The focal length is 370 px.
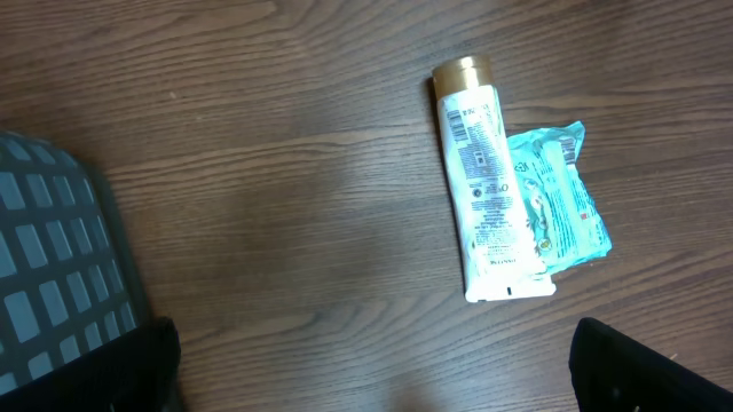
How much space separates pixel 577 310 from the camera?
0.36 meters

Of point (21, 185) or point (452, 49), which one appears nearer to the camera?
point (21, 185)

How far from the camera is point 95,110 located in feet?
1.08

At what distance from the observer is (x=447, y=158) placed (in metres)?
0.32

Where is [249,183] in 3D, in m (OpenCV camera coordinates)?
(-0.109, -0.021, 0.339)

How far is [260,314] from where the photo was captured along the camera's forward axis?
1.145ft

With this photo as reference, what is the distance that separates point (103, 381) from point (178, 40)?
1.105 feet

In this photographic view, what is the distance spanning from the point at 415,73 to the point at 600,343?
0.975ft

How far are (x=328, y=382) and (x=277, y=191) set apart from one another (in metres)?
0.19

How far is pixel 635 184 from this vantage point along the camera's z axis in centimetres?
34.8

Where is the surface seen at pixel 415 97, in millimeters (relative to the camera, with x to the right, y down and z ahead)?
(42, -99, 336)

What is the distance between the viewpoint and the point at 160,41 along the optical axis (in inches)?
12.86

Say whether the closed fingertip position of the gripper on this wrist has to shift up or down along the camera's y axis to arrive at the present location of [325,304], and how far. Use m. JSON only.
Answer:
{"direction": "down", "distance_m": 0.058}

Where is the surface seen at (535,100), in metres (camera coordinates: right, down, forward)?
(0.153, -0.098, 0.339)

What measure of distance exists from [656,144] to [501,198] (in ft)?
0.58

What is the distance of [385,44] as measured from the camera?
332 millimetres

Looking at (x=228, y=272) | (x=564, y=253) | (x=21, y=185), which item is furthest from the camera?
(x=228, y=272)

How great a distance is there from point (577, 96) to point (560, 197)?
10.0 centimetres

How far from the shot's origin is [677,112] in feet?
1.13

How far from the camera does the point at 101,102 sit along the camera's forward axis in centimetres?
32.9

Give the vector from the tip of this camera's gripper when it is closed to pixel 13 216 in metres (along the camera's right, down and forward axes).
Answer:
(-0.193, -0.028, 0.106)

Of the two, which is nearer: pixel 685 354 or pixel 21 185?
pixel 21 185

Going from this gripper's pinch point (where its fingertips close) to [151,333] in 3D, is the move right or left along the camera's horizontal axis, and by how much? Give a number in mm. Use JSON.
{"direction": "left", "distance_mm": 48}

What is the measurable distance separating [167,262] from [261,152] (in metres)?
0.14

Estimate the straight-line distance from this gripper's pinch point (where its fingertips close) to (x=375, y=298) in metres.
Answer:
0.26

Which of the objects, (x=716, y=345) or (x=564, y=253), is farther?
(x=716, y=345)

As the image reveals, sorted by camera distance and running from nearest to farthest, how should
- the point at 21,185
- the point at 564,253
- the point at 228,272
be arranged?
the point at 21,185 → the point at 564,253 → the point at 228,272
